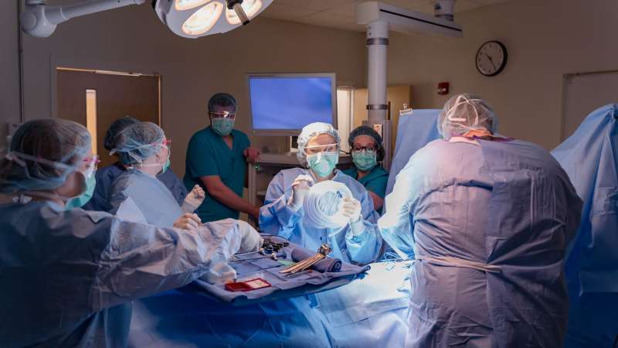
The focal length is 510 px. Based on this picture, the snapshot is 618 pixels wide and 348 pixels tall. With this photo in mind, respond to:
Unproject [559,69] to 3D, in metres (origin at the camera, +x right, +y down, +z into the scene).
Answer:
(1.97, -0.82, 3.96)

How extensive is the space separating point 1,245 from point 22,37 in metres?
2.79

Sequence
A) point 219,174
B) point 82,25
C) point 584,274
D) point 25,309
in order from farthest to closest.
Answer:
point 82,25, point 219,174, point 584,274, point 25,309

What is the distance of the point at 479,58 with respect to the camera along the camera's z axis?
4551 mm

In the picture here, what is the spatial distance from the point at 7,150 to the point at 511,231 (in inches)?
55.8

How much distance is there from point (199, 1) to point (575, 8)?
3.50m

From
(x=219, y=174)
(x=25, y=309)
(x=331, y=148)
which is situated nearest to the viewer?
(x=25, y=309)

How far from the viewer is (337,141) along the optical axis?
233 cm

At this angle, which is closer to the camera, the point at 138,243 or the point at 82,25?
the point at 138,243

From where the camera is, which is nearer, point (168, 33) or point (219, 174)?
point (219, 174)

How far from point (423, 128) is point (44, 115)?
2.77 m

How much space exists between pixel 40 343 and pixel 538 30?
413 centimetres

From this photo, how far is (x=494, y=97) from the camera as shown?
4477 mm

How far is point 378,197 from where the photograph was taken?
98.7 inches

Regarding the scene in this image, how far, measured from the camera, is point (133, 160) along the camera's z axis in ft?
6.73

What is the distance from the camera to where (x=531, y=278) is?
60.1 inches

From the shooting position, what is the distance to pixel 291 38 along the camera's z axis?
519 cm

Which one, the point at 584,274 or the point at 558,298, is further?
the point at 584,274

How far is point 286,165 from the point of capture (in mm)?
2906

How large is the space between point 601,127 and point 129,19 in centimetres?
349

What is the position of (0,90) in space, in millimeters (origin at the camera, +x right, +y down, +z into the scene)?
(-1944, -523, 3184)

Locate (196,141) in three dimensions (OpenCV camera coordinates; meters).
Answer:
(-0.63, -0.18, 2.84)

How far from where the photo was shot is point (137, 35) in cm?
412
